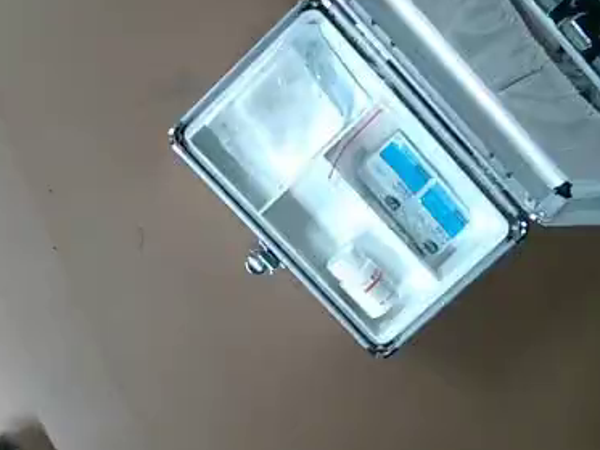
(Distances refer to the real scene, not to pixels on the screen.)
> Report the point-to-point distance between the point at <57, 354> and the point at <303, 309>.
I'd say 9.9 inches.
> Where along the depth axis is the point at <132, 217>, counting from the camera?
Approximately 23.3 inches.
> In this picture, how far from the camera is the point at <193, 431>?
Roughly 24.3 inches.
